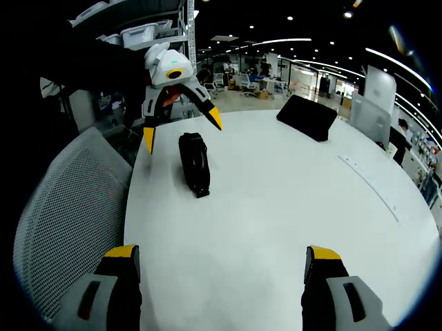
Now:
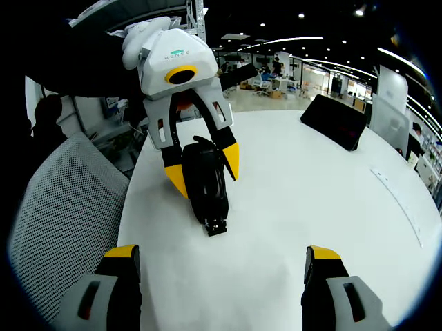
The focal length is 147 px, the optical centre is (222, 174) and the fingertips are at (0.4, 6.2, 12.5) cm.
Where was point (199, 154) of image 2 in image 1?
[190, 140]
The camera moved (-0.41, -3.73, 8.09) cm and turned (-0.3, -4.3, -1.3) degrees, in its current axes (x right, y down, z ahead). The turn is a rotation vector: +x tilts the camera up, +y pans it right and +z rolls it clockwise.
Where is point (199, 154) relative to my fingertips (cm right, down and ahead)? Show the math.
Same point in image 1: (190, 140)
Lens distortion: too large to triangulate
Depth by eye ~ 15.8 cm
Right of the camera = (x - centre x) * depth / focal length = (199 - 222) * 15.8 / 147 = -2.5 cm
Down from the camera = (y - centre y) * depth / focal length = (154 - 174) * 15.8 / 147 = -2.1 cm
From the fingertips = (right, down, depth) - fingertips = (-2.5, -2.1, 15.8) - (0.4, 6.2, 12.5) = (-2.9, -8.3, 3.3) cm
Would the fingertips close on that exact spot? no
